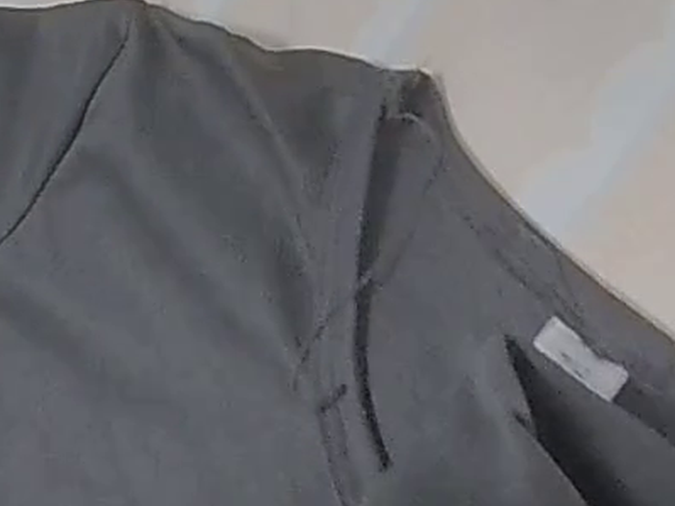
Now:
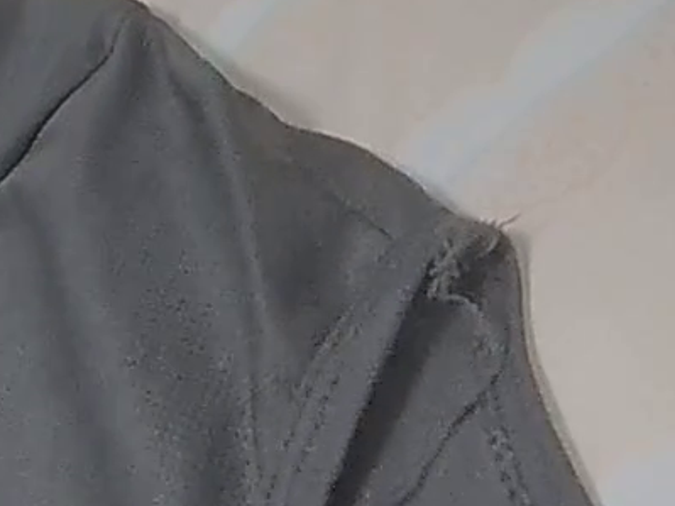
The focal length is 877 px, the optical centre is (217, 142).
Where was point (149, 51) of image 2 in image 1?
[157, 29]
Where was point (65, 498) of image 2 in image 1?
[185, 330]
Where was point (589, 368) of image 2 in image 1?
[492, 136]
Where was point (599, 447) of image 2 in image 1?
[508, 177]
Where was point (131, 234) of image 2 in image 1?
[181, 152]
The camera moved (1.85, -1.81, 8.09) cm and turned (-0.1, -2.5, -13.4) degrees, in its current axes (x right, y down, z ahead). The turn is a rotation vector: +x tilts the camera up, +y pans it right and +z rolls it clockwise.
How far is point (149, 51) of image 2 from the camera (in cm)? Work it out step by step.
Same point in image 1: (157, 29)
Lens distortion: small
Corrected for the turn = (157, 29) rotated by (0.1, 2.5, 13.4) degrees = (223, 21)
Disparity in x = 223 − 149 = 74 px
Pixels from centre = 223 − 217 = 6 px
Depth = (focal length × move right − pixels from centre × move ahead) / disparity = (877 × 1.85 − 6 × 8.09) / 74 = (1622.45 − 48.54) / 74 = 1573.91 / 74 = 21.3 cm
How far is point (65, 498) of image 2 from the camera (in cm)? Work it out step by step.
Same point in image 1: (185, 330)
Lens distortion: too large to triangulate
Depth ≈ 15.8 cm
